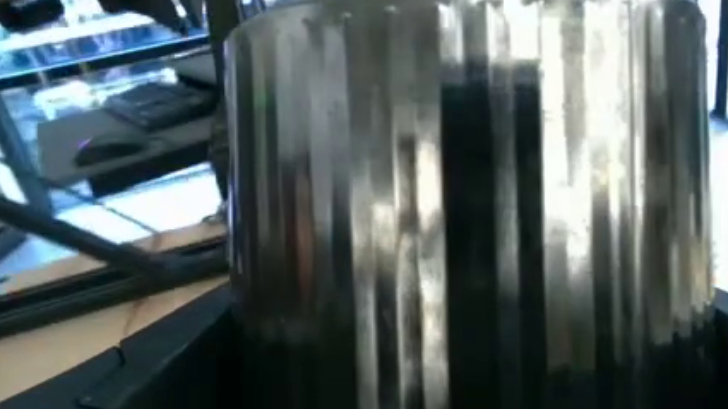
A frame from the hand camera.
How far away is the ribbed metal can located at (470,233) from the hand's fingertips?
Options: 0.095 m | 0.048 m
0.048 m
